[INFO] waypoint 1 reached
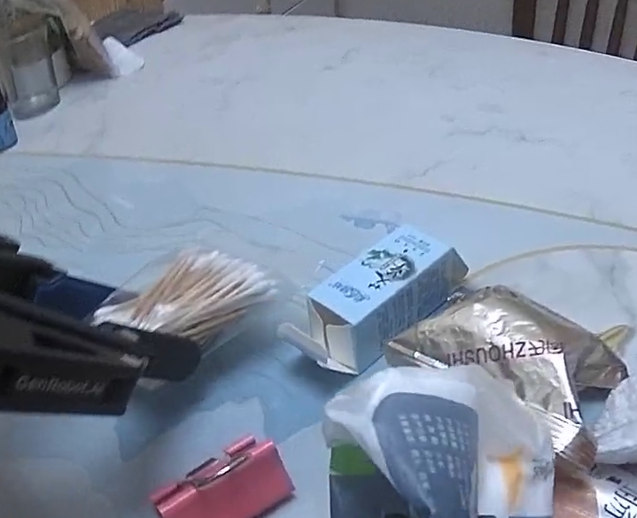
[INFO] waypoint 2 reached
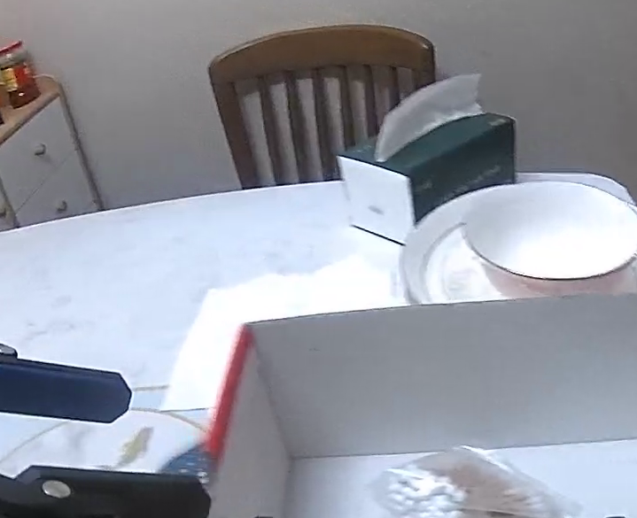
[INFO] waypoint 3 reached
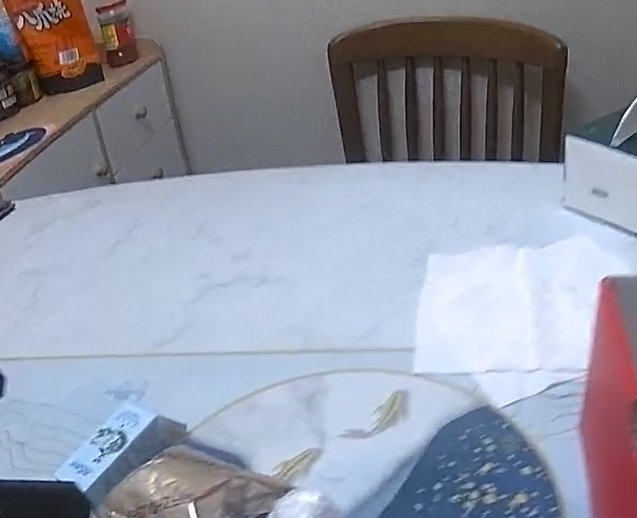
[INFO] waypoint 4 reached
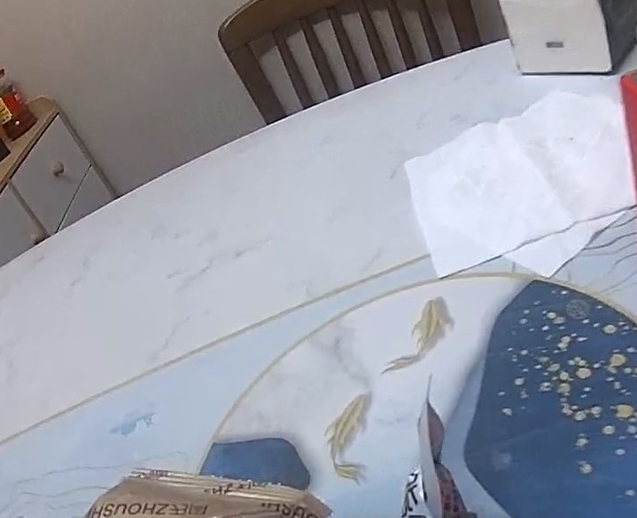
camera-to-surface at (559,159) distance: 0.40 m
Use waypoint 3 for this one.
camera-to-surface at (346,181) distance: 0.68 m
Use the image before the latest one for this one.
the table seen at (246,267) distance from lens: 0.57 m
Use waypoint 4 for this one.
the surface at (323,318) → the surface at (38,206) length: 0.85 m
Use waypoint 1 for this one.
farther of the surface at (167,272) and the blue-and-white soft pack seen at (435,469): the surface at (167,272)
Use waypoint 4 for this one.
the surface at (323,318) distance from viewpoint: 0.39 m
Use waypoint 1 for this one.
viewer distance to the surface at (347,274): 0.30 m
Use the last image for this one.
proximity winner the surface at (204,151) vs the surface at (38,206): the surface at (38,206)
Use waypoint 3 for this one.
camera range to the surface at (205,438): 0.41 m
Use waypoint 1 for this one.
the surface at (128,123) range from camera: 0.53 m
